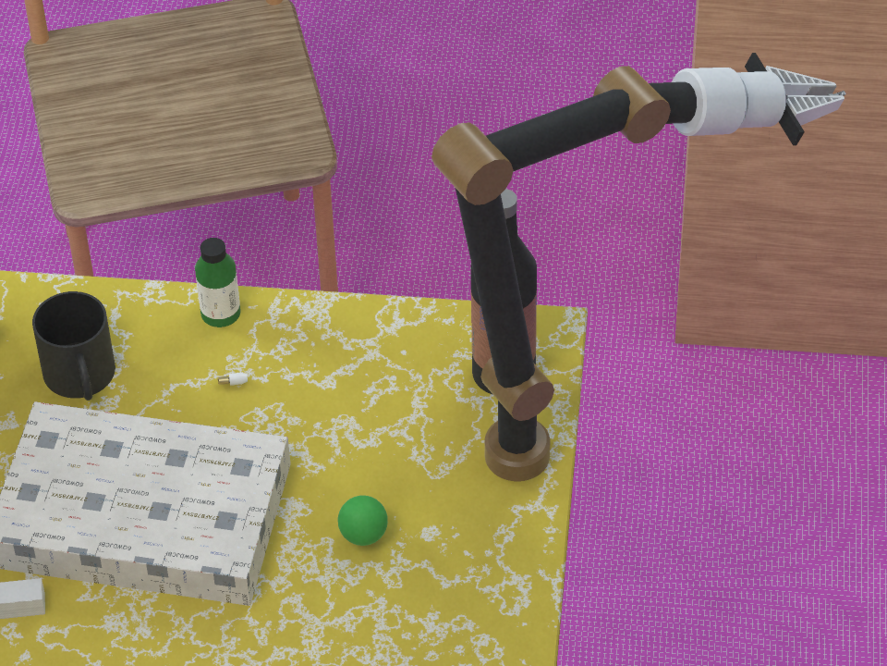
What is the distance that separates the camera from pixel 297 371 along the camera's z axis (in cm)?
328.6

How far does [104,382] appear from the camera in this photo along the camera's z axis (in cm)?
326.9

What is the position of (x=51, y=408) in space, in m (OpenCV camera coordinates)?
(-0.456, 0.088, 3.188)

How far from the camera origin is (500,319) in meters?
2.957

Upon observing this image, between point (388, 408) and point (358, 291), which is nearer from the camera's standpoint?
point (388, 408)

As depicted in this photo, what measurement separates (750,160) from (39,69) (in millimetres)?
1126

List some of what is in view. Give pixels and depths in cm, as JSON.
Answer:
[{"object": "box", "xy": [141, 502], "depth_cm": 309.6}, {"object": "plug", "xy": [233, 379], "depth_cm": 326.4}]

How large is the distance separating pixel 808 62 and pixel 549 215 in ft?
2.668

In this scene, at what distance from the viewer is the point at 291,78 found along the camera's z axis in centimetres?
430.6

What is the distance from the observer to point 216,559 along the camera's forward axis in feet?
9.985

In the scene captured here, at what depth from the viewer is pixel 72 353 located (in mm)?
3204

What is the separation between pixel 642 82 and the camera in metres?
2.929

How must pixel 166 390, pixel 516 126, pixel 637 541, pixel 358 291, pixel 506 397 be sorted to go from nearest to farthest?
pixel 516 126 → pixel 506 397 → pixel 166 390 → pixel 637 541 → pixel 358 291

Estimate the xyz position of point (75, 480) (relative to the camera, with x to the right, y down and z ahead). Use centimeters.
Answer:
(-41.9, 16.8, 311.9)

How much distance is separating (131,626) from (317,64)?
2103mm

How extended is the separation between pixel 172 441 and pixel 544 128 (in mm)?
627

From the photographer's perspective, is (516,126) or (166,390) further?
(166,390)

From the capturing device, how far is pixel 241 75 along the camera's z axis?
169.77 inches
